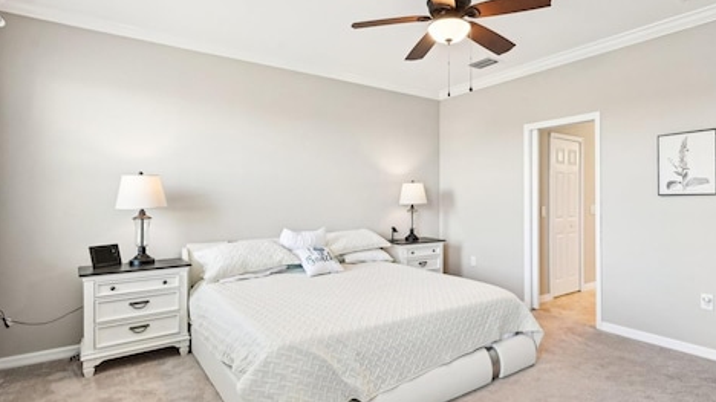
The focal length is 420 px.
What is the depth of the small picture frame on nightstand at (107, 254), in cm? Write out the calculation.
Edge pixels: (90, 258), (120, 255)
Real size ≈ 23.2 cm
Size in pixels = √((120 − 90)² + (258 − 255)²) = 30 px
Distance from the camera = focal length × real size ÷ size in pixels = 420 × 23.2 ÷ 30 = 324.8 cm
